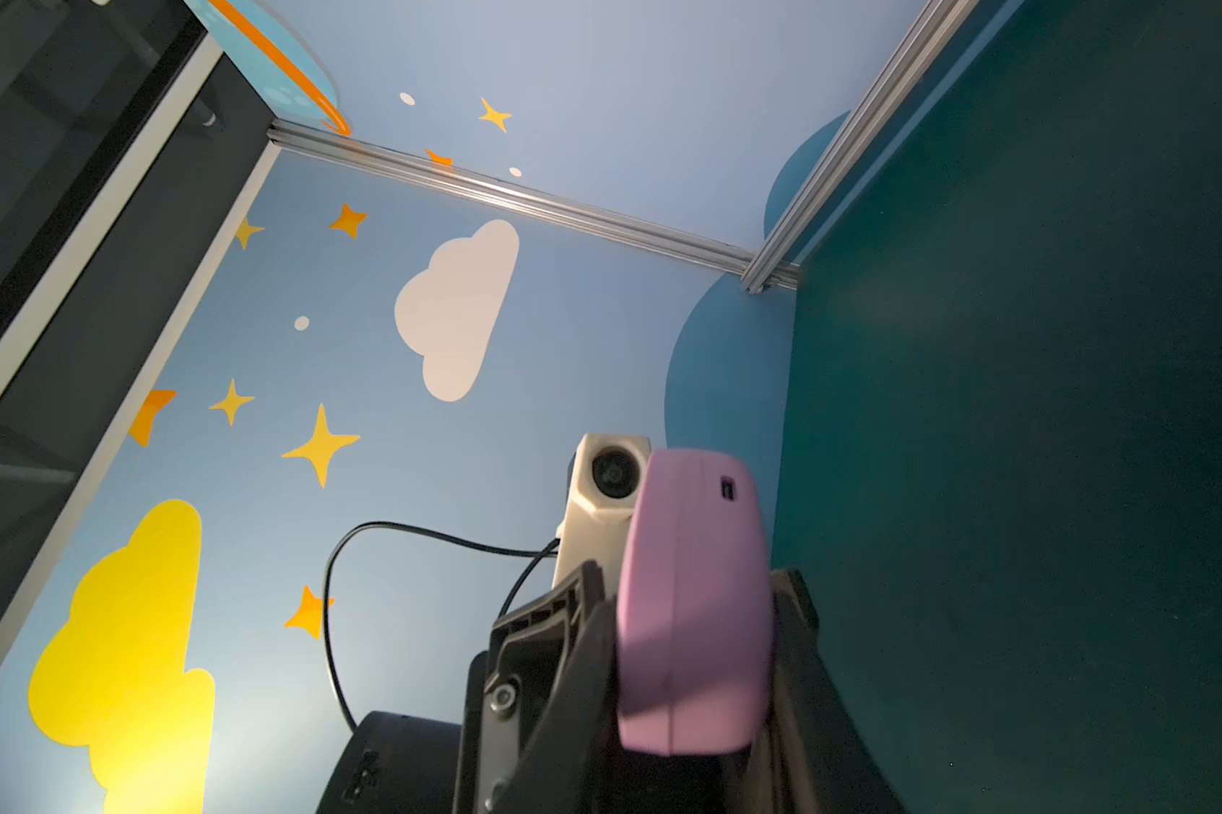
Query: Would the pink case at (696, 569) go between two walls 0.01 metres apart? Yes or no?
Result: No
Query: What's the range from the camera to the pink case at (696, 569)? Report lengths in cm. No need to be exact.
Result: 8
